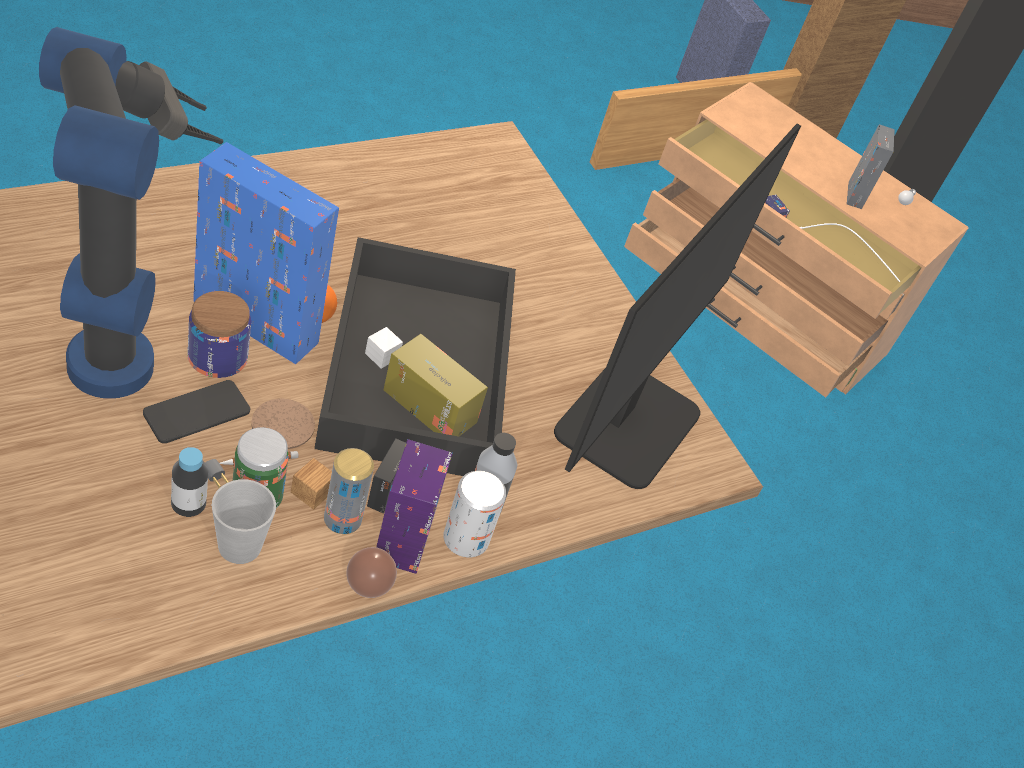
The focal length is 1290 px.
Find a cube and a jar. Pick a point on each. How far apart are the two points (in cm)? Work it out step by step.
Cube: pixel (311, 483), depth ≈ 177.0 cm
Jar: pixel (262, 460), depth ≈ 168.9 cm
Offset in the image plane ≈ 6.3 cm
Depth offset = 177.0 - 168.9 = 8.1 cm
Distance = sqrt(offset in the image plane^2 + depth offset^2) = sqrt(6.3^2 + 8.1^2) = 10.3 cm
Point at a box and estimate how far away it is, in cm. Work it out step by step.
Position in the image: (413, 503)
Opposite edges: (388, 499), (434, 513)
Size in the image = sqrt((434 - 388)^2 + (513 - 499)^2) = 48 px
True size ≈ 6.2 cm
Depth = focal length * true size / size in the image = 1290 * 6.2 / 48 = 166.6 cm
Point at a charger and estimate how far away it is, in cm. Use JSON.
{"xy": [215, 471], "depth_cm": 177.8}
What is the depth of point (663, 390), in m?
2.076
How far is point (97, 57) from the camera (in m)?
1.876
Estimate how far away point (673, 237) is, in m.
3.288
